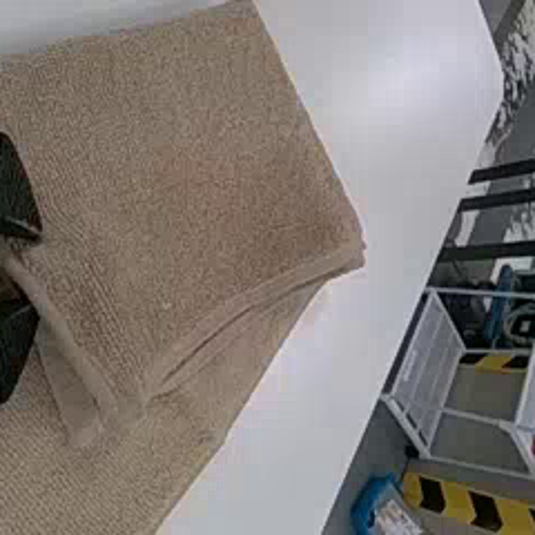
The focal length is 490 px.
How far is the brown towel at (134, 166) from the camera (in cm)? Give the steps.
Real span ≈ 16.1 cm
Edges: (73, 41), (223, 348)
Apparent span = sqrt((223 - 73)^2 + (348 - 41)^2) = 342 px
Distance from the camera = focal length * real span / apparent span = 490 * 16.1 / 342 = 23.1 cm
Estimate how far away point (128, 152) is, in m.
0.225
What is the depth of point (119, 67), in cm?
22.5
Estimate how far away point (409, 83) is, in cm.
44.1
